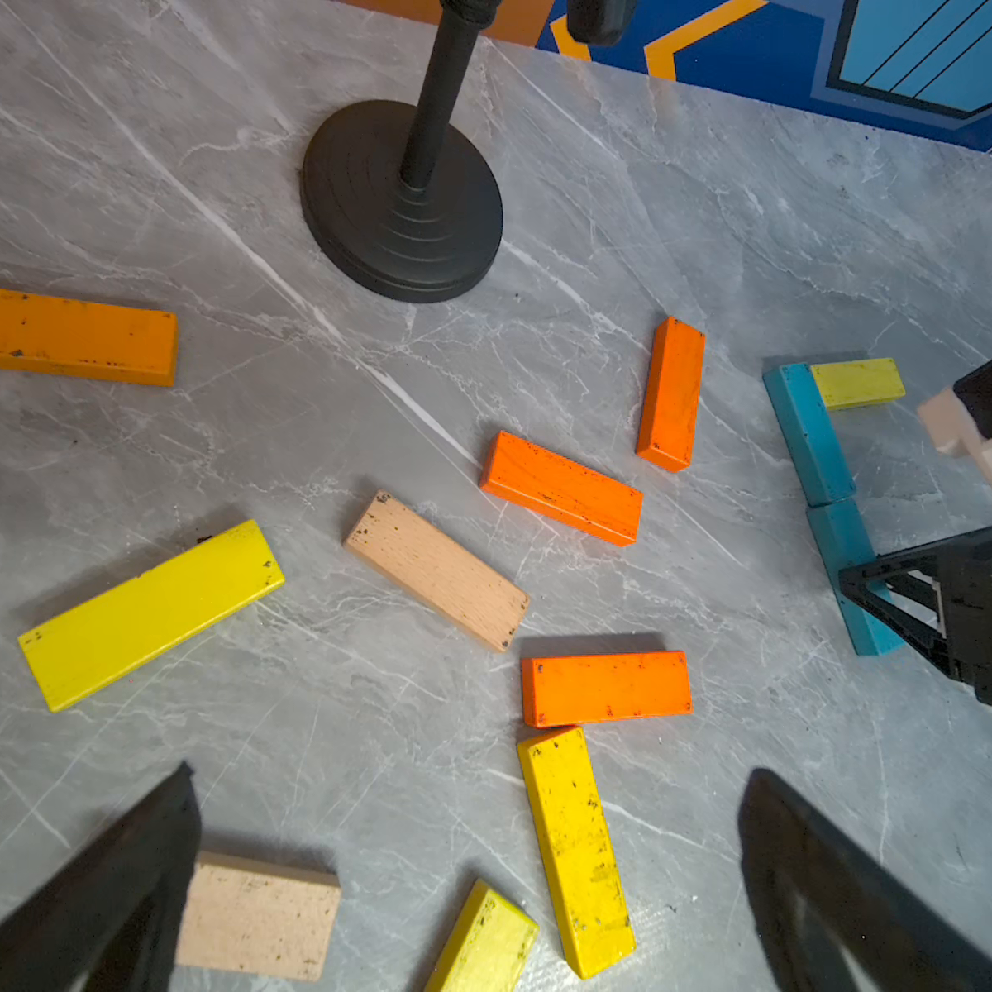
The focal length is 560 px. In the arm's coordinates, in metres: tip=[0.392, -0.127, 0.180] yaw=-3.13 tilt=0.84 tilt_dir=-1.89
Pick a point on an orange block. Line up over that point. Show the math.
Orange block: pixel (47, 332)
Going straight down, the gripper lands at: (347, 728)
Offset right in the picture ≈ -0.133 m
Offset up in the picture ≈ 0.147 m
Picture right, in the arm's axes = (cos(yaw), sin(yaw)) = (cos(-3.13), sin(-3.13)) = (-1.000, -0.012)
Picture up, in the arm's axes = (-sin(yaw), cos(yaw)) = (0.012, -1.000)
Move = offset right · picture right + offset up · picture up = -0.133 · (-1.000, -0.012) + 0.147 · (0.012, -1.000) = (0.135, -0.145) m
New position = tip + move = (0.392, -0.127) + (0.135, -0.145) = (0.527, -0.272) m
Distance to move = √(0.135² + (-0.145)²) = 0.198 m
Already lined up (within 0.02 m)? 0.198 ≥ 0.02, so no
